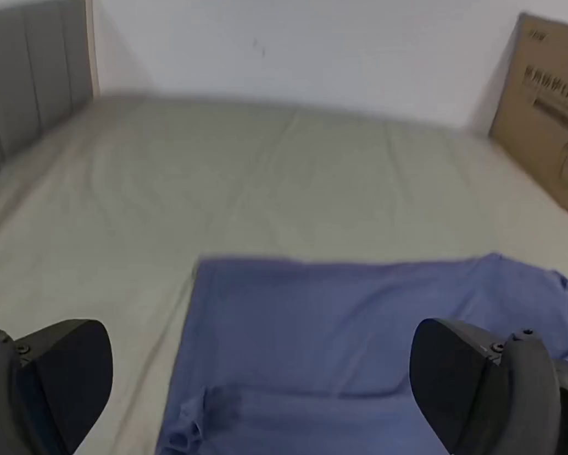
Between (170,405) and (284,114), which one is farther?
(284,114)

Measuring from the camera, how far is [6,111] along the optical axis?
0.494 m

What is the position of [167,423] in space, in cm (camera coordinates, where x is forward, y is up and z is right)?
(25.2, -19.2, -10.5)

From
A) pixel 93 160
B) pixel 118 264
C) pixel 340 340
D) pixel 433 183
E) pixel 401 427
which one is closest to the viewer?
pixel 401 427

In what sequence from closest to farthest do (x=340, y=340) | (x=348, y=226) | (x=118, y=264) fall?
1. (x=340, y=340)
2. (x=118, y=264)
3. (x=348, y=226)

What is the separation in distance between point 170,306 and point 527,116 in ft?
3.781

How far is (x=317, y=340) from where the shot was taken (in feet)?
1.139

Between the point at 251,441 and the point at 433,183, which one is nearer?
the point at 251,441

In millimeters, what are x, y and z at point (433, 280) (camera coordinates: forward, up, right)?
(433, -85, 222)

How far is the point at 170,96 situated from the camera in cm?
91.9

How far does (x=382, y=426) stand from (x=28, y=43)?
3.274ft

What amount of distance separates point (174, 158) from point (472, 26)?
103.1cm

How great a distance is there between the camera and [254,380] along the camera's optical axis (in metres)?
0.303

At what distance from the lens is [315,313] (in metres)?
0.375

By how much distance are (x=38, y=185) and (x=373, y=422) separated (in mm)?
652

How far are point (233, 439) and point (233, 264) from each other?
225mm

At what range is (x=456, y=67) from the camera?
2.880 feet

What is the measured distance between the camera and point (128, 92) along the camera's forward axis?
92.8 cm

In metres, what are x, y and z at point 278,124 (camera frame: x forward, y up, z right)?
(0.804, 0.275, -0.012)

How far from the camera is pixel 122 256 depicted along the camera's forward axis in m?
0.397

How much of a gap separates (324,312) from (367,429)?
15.0 centimetres

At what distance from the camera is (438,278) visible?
1.429 feet

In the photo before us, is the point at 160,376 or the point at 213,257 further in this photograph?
the point at 213,257
